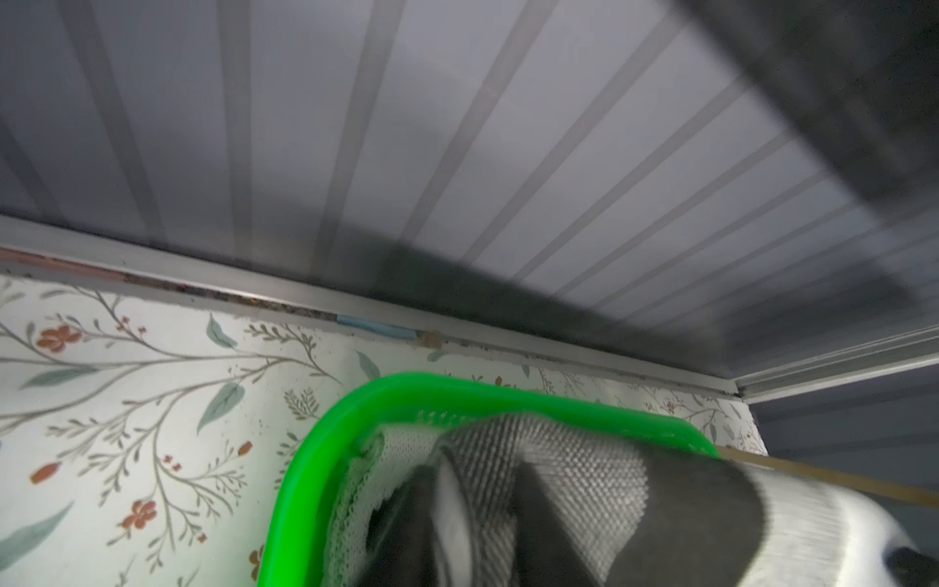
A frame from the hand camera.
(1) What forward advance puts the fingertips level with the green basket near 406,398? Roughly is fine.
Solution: 8 centimeters
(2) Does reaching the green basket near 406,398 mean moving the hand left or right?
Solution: left
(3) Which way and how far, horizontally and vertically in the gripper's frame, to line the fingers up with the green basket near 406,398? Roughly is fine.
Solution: 4 centimeters left, 5 centimeters down
